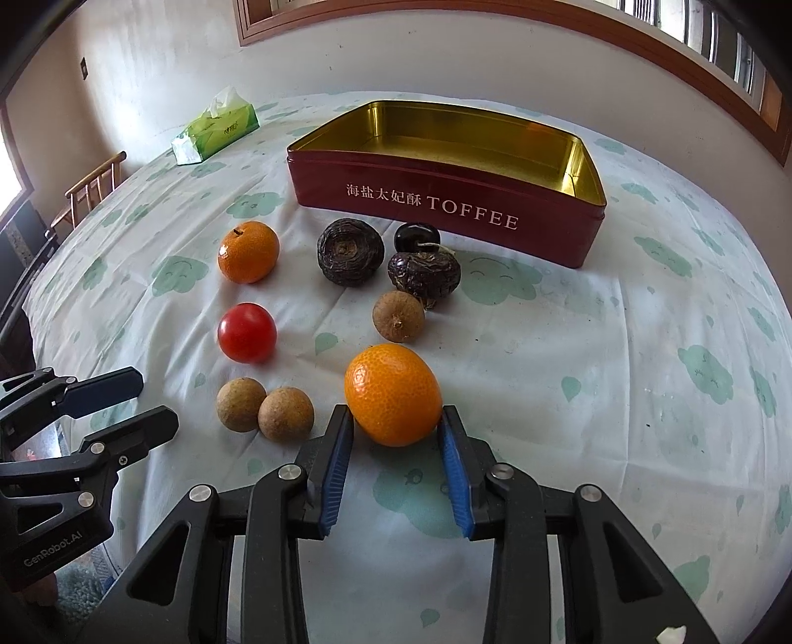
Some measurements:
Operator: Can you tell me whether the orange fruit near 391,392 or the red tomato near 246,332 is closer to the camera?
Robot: orange fruit
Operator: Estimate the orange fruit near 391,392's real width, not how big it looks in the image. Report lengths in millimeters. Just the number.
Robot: 33
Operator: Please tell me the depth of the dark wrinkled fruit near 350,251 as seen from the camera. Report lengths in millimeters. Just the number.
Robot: 162
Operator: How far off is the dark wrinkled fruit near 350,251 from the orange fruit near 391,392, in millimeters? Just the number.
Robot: 91
